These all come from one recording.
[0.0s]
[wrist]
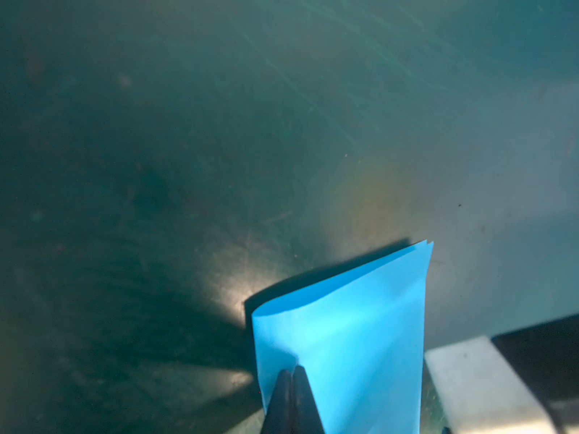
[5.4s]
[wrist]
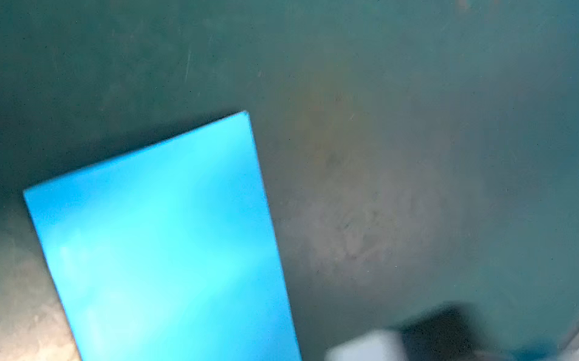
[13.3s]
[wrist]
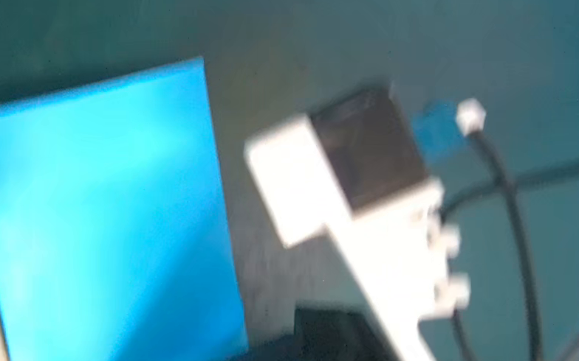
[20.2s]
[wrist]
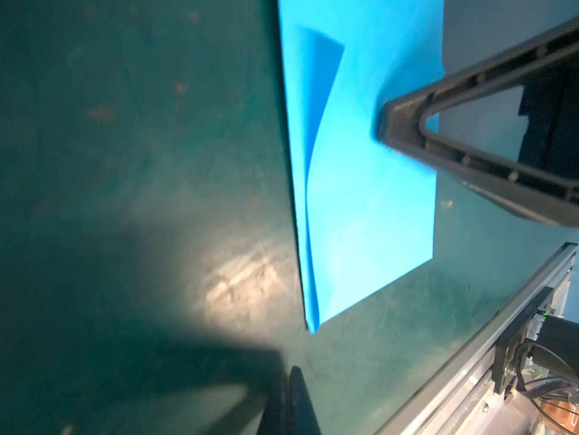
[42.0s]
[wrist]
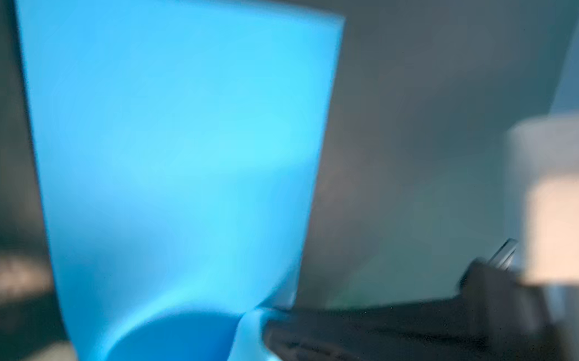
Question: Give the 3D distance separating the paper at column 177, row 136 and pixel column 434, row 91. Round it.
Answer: 18 centimetres

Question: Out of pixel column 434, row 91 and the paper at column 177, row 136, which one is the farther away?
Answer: pixel column 434, row 91

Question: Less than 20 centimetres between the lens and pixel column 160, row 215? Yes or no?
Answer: yes

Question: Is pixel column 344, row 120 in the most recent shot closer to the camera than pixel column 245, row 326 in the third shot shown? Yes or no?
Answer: yes

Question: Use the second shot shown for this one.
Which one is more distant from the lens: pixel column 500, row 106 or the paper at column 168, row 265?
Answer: pixel column 500, row 106

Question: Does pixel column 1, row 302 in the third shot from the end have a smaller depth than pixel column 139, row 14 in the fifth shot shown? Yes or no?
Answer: no

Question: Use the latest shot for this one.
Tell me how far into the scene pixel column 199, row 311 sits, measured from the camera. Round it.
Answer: 13 centimetres

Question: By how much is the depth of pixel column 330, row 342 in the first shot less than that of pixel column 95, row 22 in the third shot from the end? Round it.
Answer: 6 centimetres

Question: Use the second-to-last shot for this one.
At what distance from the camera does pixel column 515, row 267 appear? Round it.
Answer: 26 centimetres

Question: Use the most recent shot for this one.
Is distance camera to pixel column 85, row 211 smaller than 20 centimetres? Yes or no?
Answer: yes

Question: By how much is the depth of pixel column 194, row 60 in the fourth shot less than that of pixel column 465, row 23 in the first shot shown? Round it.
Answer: 5 centimetres

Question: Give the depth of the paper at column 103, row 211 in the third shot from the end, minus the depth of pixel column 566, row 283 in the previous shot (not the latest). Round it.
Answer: -29 centimetres

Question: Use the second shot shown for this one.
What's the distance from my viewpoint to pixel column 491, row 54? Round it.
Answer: 32 centimetres

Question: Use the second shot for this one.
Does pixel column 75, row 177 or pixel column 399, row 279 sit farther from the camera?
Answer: pixel column 399, row 279

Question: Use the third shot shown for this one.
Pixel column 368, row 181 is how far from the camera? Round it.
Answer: 15 centimetres

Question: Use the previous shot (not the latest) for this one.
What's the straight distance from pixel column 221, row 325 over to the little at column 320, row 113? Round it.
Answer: 7 centimetres

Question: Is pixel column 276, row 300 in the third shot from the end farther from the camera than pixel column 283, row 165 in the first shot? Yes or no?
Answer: yes

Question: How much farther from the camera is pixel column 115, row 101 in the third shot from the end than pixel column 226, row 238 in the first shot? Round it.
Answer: 9 centimetres

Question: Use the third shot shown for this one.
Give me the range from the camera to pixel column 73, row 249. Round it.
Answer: 16 centimetres

